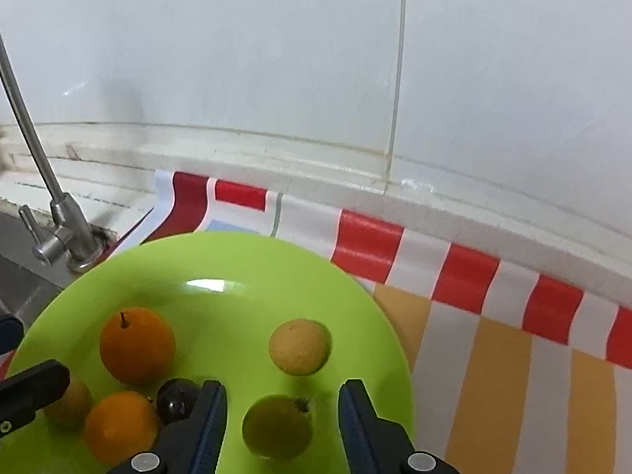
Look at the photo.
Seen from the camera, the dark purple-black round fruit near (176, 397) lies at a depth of 15.9 cm.
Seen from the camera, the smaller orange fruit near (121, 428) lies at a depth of 14.6 cm.
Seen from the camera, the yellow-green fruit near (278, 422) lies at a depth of 14.6 cm.
